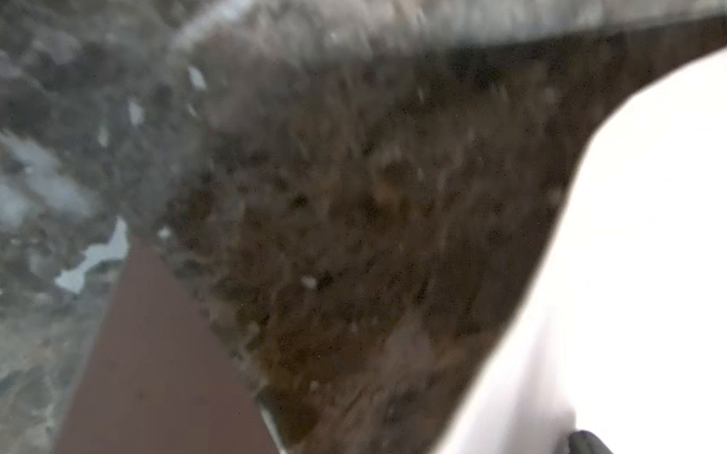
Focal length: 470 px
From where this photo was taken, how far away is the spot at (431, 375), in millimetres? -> Estimated at 108 mm.
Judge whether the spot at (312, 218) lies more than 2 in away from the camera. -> Yes
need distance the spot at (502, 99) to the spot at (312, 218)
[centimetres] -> Roughly 4.1 cm in a straight line.
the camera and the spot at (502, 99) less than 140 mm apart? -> Yes
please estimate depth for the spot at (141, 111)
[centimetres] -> I'd estimate 8.2 cm.
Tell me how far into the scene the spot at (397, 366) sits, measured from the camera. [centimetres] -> Around 10.7 cm.
